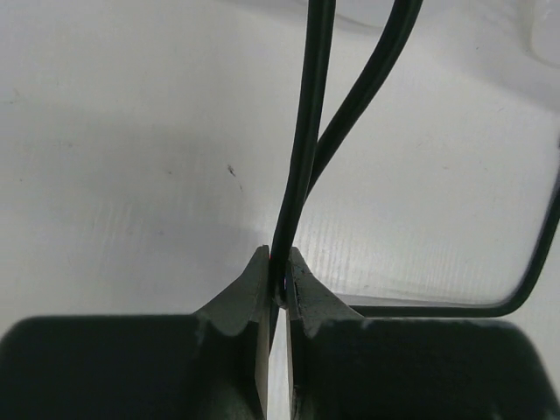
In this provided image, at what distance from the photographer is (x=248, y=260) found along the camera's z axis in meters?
0.19

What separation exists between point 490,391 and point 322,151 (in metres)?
0.10

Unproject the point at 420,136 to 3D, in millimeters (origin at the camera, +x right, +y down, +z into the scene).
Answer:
(86, -50, 214)

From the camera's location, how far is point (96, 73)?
0.18m

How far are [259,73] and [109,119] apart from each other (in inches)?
3.33

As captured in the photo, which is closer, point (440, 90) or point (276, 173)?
point (276, 173)

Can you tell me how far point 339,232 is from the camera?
0.663 ft

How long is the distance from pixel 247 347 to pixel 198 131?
6.15 inches

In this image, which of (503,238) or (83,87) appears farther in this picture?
(503,238)

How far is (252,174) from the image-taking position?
19.3cm

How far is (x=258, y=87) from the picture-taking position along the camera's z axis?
0.637 ft

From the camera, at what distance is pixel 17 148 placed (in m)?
0.17

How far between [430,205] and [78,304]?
0.683ft

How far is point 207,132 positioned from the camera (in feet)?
0.62

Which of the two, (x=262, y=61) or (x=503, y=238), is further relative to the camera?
(x=503, y=238)

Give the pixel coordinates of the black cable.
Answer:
(305, 131)

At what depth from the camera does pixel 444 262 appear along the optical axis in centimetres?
21.5

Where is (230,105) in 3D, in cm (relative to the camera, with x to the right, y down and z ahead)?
(-2.9, -6.1, 19.1)
